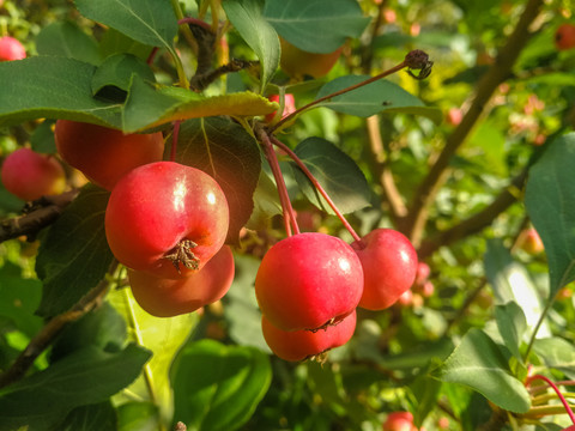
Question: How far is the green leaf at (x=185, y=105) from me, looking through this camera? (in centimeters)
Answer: 16.6 cm

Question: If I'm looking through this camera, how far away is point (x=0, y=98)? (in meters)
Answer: 0.168 m

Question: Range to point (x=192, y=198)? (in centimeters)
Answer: 18.5 cm

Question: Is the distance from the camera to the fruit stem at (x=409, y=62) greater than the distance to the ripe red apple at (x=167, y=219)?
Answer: yes

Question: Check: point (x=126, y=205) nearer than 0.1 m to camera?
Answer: no

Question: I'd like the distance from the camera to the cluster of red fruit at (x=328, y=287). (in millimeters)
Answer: 194 mm

